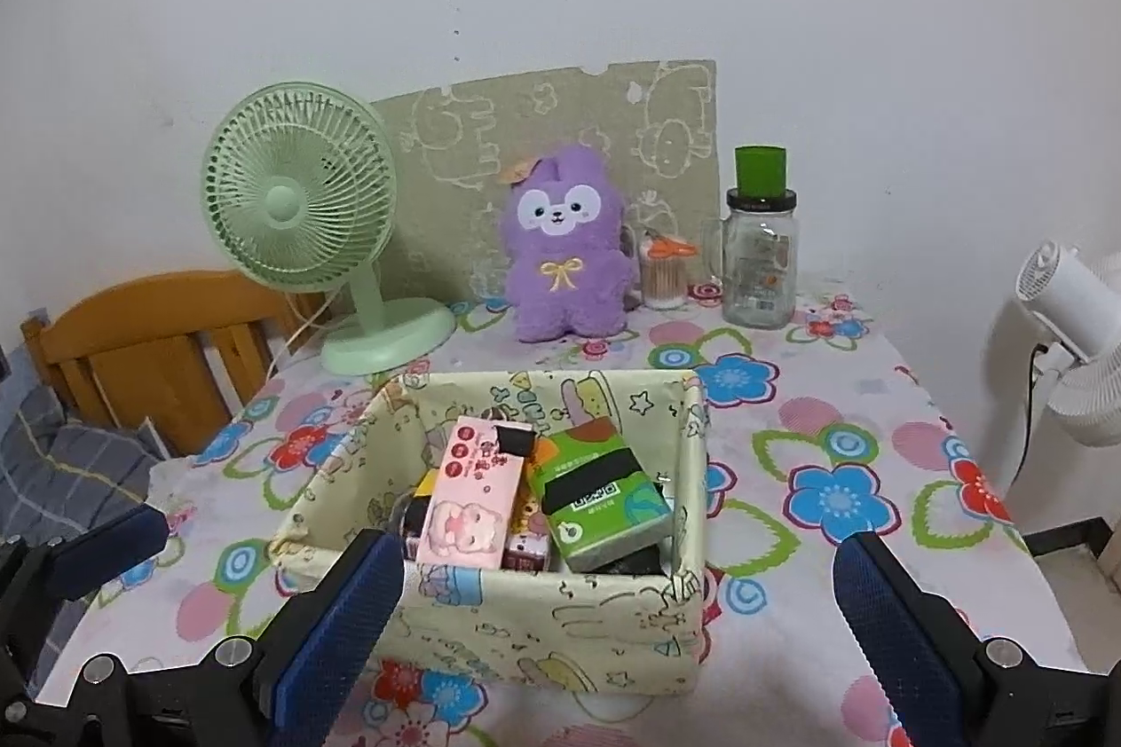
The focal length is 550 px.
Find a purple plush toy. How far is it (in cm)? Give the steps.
Position in the image: (565, 245)
Opposite edges: (505, 248), (620, 238)
Span in pixels = √((620 − 505)² + (248 − 238)²) = 115 px
True span ≈ 12.5 cm
Distance from the camera = focal length × true span ÷ span in pixels = 550 × 12.5 ÷ 115 = 59.8 cm
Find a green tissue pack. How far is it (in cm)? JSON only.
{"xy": [599, 499], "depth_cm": 24.6}
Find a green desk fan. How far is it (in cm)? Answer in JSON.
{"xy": [306, 211], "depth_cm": 42.2}
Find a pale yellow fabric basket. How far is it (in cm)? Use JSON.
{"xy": [532, 617], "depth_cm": 20.1}
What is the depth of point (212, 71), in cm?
51.8
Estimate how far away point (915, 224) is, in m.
0.63
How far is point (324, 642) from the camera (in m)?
0.07
